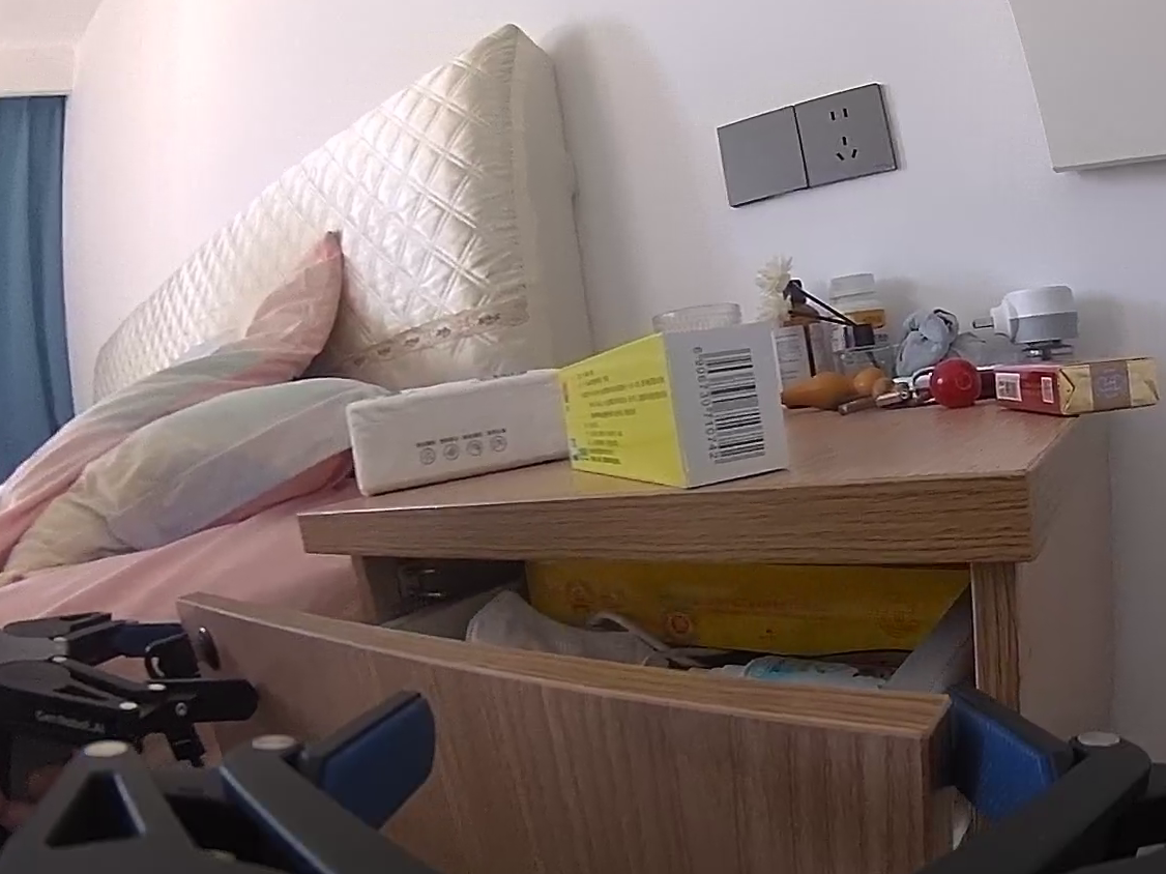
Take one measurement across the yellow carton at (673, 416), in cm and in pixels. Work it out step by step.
Real span ≈ 4.9 cm
Edges: (663, 333), (683, 486)
Span in pixels = √((683 - 663)² + (486 - 333)²) = 154 px
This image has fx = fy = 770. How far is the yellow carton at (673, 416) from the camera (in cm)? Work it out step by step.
Distance = focal length · real span / span in pixels = 770 · 4.9 / 154 = 24.5 cm
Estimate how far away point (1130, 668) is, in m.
0.58
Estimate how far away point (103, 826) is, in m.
0.07
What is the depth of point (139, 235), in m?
1.61
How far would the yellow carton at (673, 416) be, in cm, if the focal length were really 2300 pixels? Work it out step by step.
Distance = focal length · real span / span in pixels = 2300 · 4.9 / 154 = 73.2 cm
